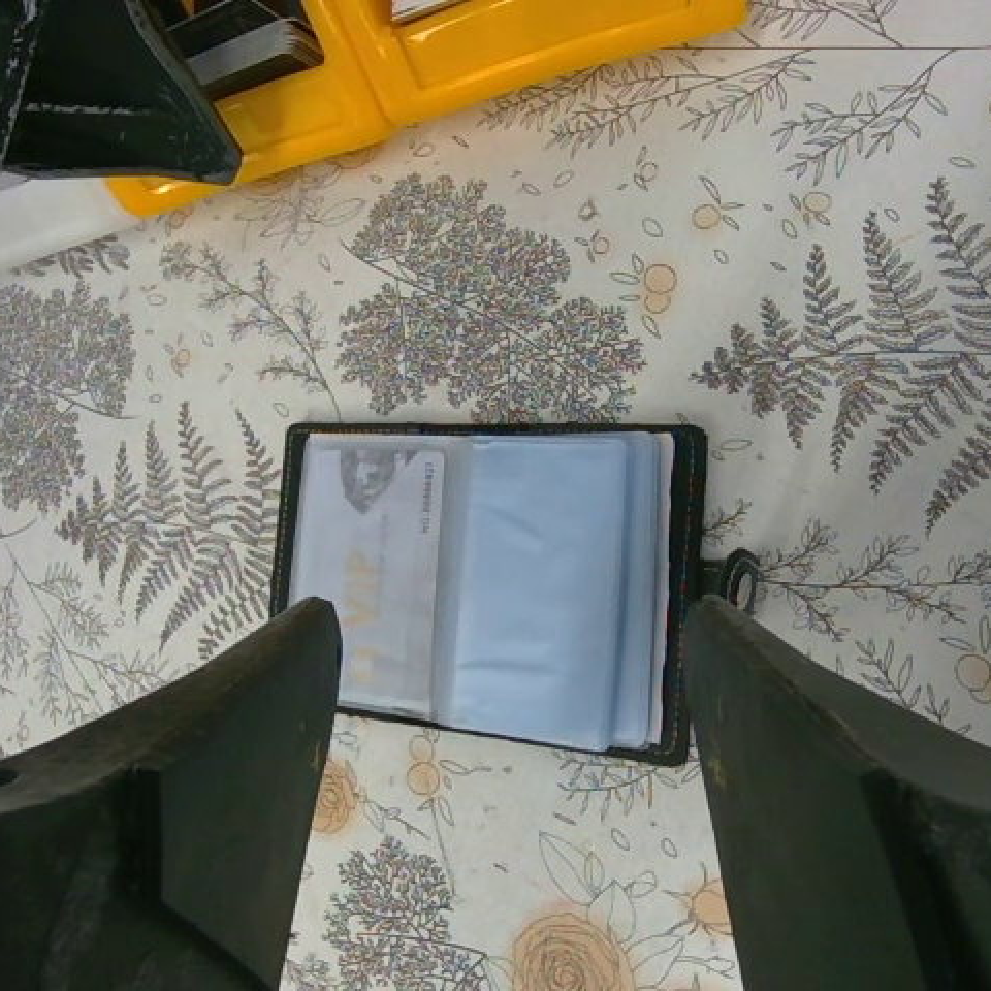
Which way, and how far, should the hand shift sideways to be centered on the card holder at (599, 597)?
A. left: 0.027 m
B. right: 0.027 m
B. right: 0.027 m
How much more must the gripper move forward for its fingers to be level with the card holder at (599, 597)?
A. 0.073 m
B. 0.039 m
A. 0.073 m
